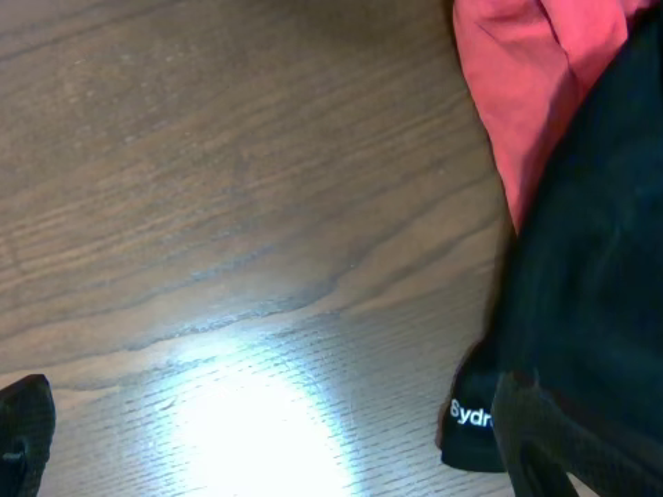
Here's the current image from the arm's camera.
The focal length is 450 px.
How far am I from the black garment near column 605, row 262, measured at the fingertips? [cm] A rough figure will do.
Answer: 22cm
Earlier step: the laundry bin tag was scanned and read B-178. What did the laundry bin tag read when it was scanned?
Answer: B-178
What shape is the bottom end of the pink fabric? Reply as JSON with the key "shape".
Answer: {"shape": "pointed"}
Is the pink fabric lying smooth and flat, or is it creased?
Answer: creased
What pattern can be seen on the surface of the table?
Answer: The table has a wood grain pattern of darker, wavy lines.
